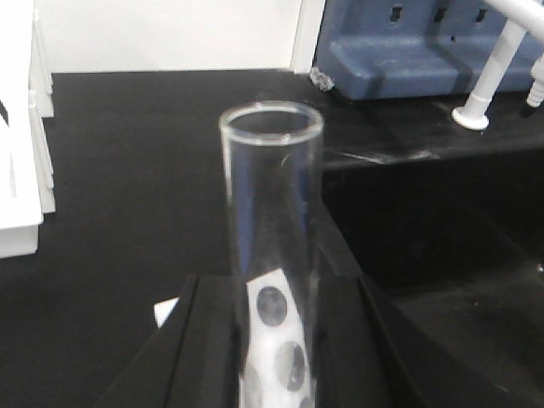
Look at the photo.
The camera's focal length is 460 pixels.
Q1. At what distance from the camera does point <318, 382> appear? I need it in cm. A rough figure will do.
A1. I'd estimate 10 centimetres.

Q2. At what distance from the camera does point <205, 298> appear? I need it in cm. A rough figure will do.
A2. I'd estimate 10 centimetres.

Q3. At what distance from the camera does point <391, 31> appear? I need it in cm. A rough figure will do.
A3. I'd estimate 60 centimetres.

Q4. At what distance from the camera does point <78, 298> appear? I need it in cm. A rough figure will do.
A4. I'd estimate 33 centimetres.

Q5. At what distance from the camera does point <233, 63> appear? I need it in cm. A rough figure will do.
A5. I'd estimate 59 centimetres.

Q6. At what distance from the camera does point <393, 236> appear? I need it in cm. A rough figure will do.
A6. I'd estimate 59 centimetres.

